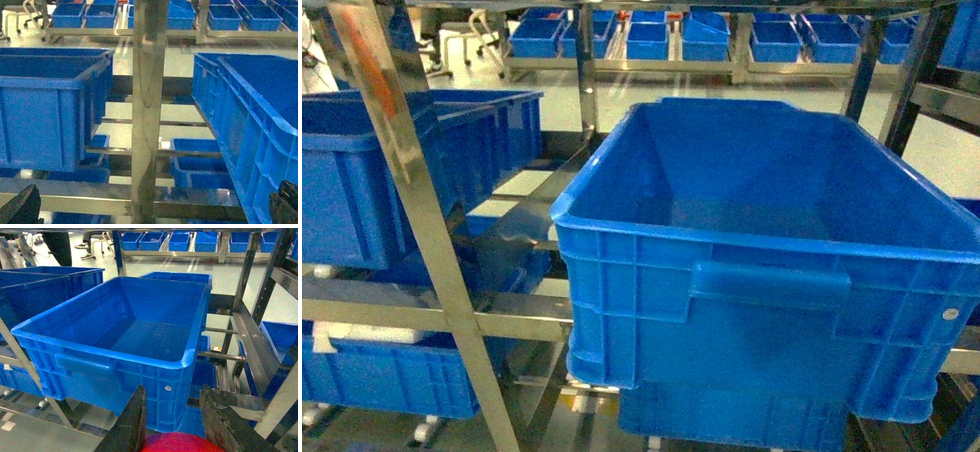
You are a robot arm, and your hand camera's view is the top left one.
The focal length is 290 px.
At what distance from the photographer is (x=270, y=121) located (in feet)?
1.19

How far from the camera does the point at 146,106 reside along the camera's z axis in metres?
0.37

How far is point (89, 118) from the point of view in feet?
1.85

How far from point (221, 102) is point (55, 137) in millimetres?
363

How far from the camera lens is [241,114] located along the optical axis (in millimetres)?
484

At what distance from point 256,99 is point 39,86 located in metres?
0.33

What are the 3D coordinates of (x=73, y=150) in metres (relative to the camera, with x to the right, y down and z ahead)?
(-0.133, 0.068, 0.494)

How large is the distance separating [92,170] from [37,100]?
0.56 metres

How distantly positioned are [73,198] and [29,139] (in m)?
0.13

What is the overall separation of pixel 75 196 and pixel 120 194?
0.246ft

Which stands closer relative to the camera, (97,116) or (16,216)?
(16,216)

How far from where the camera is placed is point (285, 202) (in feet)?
0.31

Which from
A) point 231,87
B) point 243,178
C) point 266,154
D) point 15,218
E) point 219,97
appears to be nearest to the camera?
point 15,218

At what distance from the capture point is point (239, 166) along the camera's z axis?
1.525 feet

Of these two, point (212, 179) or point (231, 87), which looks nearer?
point (231, 87)

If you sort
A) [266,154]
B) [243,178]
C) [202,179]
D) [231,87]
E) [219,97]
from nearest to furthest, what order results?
[266,154], [243,178], [231,87], [219,97], [202,179]

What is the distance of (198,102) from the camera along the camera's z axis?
33.76 inches

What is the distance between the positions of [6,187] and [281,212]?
47.9 cm

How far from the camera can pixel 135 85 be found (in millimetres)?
362

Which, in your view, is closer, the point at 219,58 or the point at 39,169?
the point at 39,169

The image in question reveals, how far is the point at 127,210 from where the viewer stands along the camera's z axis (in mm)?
467

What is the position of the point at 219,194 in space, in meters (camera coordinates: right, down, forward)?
(0.118, 0.137, 0.478)

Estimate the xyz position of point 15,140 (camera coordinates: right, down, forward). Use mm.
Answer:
(-234, 49, 486)
